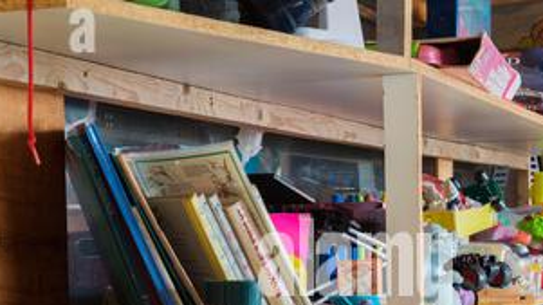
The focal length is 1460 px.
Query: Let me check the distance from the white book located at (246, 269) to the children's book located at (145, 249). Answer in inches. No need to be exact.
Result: 5 in
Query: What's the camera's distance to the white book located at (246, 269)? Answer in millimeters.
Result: 1828 mm
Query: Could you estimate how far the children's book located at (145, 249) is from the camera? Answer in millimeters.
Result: 1755 mm
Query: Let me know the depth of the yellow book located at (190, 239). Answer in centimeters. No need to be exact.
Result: 180 cm
